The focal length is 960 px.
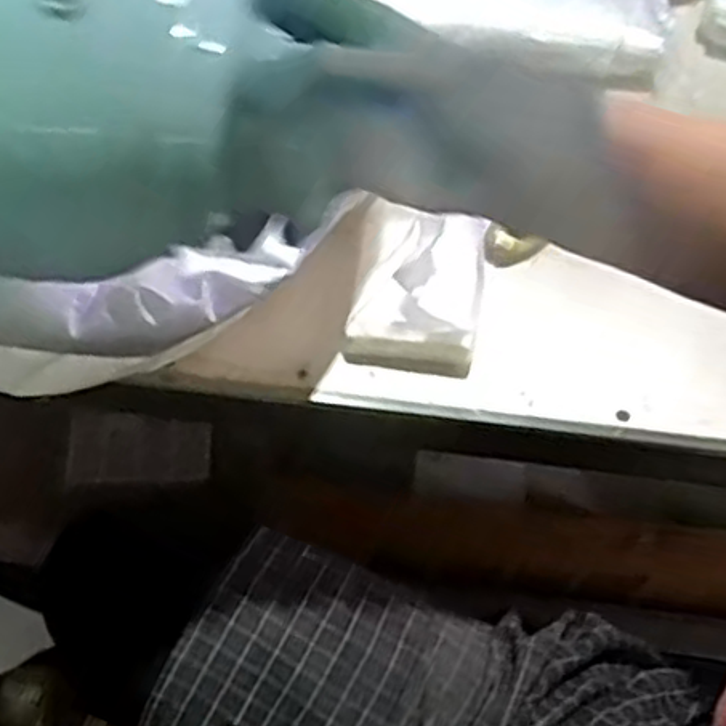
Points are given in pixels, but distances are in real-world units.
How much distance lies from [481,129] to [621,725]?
0.35 meters

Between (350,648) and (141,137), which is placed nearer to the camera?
(141,137)

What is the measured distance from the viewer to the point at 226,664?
1.724 feet

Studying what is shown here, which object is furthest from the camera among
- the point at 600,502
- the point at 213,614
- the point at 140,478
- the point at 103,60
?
the point at 140,478

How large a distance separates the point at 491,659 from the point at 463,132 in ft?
1.07

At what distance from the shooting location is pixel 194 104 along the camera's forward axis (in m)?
0.35

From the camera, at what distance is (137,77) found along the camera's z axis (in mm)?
347

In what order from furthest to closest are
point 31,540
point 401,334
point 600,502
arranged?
point 31,540
point 600,502
point 401,334

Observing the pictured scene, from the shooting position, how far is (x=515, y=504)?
92.3cm

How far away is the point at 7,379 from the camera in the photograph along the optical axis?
1.802ft

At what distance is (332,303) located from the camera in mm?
741

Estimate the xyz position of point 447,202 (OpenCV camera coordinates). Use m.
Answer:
(0.036, -0.069, 0.421)

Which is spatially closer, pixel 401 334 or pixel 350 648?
pixel 350 648

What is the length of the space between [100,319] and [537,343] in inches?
12.46

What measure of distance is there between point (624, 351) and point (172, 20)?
432mm

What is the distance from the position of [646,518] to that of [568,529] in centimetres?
7.4

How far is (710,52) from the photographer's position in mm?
879

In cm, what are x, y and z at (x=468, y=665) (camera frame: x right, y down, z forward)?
(6.0, 17.5, 55.8)

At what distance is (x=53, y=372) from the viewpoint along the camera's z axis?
1.815 feet

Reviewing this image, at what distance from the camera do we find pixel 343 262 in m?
0.74

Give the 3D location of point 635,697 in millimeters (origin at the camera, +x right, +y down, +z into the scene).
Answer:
(159, 197, 575)

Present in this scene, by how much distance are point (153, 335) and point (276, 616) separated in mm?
173

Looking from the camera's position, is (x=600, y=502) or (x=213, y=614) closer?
(x=213, y=614)
